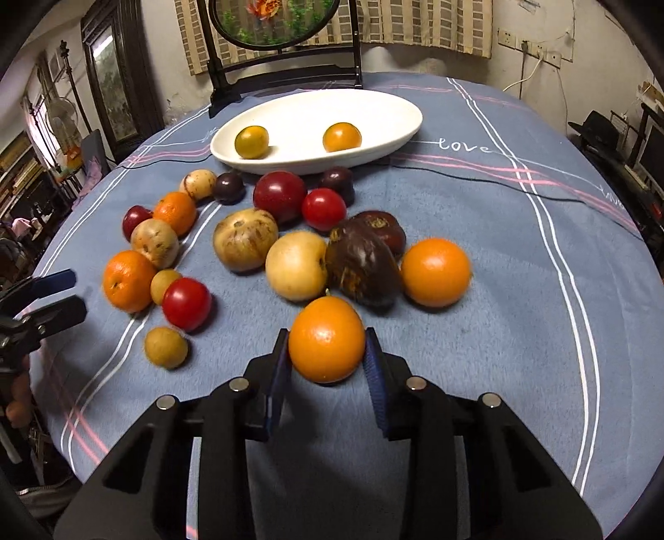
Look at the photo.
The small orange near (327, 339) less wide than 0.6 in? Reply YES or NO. NO.
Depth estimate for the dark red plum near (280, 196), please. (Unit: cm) Roughly 17.0 cm.
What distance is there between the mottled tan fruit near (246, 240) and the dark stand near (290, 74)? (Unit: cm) Roughly 52.4 cm.
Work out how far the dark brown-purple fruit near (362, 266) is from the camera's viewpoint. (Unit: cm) Roughly 11.1 cm.
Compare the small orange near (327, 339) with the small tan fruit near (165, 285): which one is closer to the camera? The small orange.
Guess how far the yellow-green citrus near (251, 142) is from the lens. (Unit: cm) Roughly 23.7 cm.
